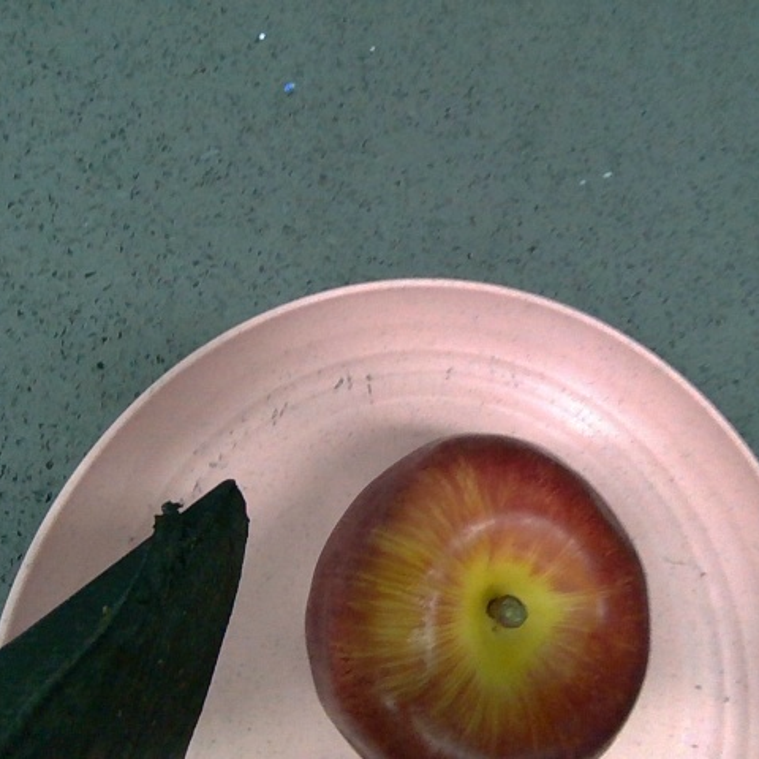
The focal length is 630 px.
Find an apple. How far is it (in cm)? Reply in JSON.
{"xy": [478, 601], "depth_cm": 12.4}
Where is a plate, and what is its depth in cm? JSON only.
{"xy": [298, 404], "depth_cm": 19.6}
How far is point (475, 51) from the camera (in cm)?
29.1
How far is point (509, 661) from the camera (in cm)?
12.2
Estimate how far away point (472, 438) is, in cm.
14.3
